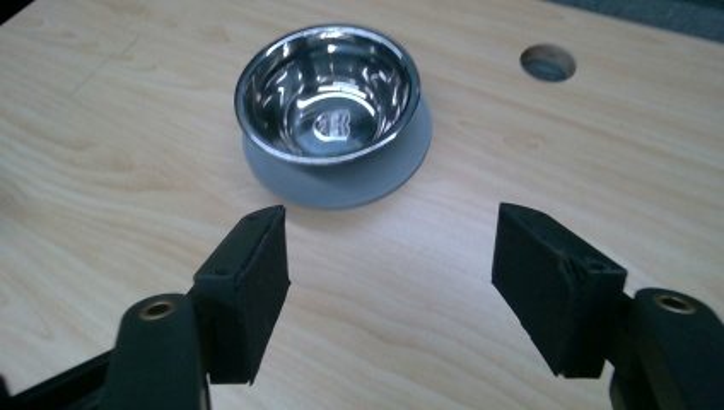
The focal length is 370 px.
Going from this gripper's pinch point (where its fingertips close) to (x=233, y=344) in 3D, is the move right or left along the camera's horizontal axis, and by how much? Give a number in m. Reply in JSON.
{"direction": "left", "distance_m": 0.033}

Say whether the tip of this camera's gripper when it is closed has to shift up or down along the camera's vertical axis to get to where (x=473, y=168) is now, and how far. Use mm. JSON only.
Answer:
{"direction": "up", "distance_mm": 35}

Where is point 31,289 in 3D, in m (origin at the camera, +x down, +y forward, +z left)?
(0.062, 0.270, 0.241)

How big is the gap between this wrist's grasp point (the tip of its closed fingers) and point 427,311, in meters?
0.154

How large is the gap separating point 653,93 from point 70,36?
58.0 cm

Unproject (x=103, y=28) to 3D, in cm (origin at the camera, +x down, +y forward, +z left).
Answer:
(-19.3, 40.2, 28.2)

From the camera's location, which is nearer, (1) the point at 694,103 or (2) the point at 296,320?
(2) the point at 296,320

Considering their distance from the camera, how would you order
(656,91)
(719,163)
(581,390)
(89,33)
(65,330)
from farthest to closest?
1. (89,33)
2. (656,91)
3. (719,163)
4. (65,330)
5. (581,390)

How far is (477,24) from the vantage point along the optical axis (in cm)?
37.1

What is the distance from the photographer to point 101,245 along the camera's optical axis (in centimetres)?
28.3

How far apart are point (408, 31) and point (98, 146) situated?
1.017 ft

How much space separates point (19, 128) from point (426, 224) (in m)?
0.380

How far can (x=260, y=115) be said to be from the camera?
0.290 meters

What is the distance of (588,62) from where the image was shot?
0.340 meters

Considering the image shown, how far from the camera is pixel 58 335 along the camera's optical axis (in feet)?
0.831

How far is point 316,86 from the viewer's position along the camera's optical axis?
32.2 centimetres

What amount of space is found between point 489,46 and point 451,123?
103mm

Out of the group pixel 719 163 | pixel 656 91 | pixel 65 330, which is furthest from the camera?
pixel 656 91

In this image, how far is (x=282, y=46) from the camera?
30.3cm

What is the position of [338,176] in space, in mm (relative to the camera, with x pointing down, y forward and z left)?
(-22, 293, 18)

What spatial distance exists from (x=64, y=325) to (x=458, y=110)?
34.2 centimetres

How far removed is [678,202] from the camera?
27.2 centimetres

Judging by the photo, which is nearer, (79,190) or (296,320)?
(296,320)

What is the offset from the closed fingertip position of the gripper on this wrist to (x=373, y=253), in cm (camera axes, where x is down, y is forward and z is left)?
(2.9, 15.5, 0.0)

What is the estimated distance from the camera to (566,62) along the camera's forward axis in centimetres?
34.7

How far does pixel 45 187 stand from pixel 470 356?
36.1 centimetres

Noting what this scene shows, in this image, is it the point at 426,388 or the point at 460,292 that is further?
the point at 460,292
